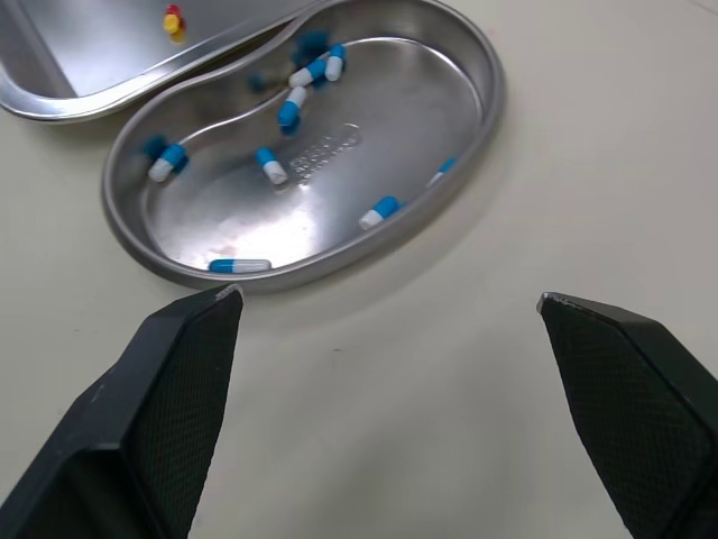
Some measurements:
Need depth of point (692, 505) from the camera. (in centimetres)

It's about 5.8 centimetres away.

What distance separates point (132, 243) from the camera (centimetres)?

Depth: 15.6 centimetres.

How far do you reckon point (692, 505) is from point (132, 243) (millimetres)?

~164 millimetres

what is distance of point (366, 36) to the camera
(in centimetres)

22.4 centimetres, roughly.

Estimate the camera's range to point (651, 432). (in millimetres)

Roughly 65 millimetres from the viewpoint.

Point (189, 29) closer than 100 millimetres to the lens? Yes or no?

No.

